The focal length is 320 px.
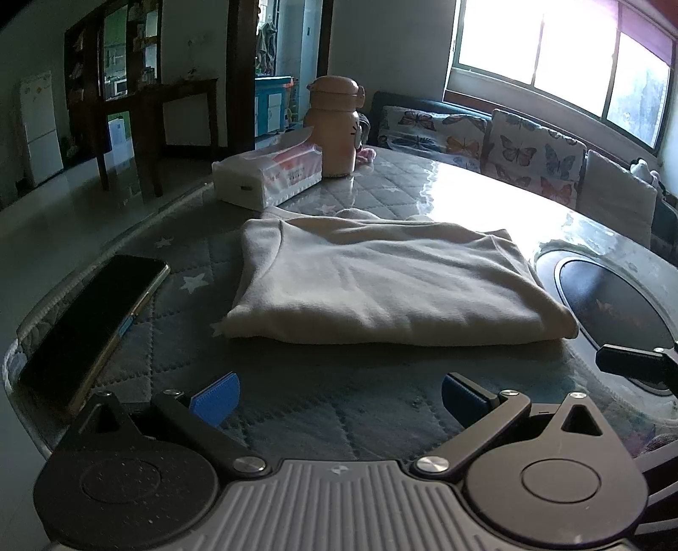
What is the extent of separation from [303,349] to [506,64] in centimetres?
285.5

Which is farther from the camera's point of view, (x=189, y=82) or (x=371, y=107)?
(x=189, y=82)

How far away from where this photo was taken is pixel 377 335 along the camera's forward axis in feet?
0.649

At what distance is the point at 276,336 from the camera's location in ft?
0.630

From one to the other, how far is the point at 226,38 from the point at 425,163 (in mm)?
2351

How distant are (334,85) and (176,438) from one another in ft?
1.455

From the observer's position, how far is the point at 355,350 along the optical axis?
8.25 inches

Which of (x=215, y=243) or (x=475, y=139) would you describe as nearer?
(x=215, y=243)

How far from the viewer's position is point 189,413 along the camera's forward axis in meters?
0.081

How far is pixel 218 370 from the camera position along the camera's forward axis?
18.6 cm

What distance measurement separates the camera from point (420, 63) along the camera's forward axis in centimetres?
151.3

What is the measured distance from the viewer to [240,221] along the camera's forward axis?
0.325 metres

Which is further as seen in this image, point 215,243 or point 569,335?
point 215,243

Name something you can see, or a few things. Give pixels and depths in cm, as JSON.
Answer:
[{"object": "quilted table", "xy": [305, 394], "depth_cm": 18.1}, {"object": "tissue pack", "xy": [271, 174], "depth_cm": 32.1}, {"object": "dark phone", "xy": [93, 326], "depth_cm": 18.3}, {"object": "cream garment", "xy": [382, 288], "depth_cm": 22.3}, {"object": "pink bottle", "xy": [337, 127], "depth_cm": 39.6}]

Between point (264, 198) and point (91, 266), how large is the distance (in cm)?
20.7

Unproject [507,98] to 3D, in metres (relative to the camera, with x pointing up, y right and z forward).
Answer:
(1.561, 1.303, 1.844)

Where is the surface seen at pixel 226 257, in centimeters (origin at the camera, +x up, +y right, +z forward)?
(3.7, -10.6, 27.6)

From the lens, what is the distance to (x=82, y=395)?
14.6 centimetres
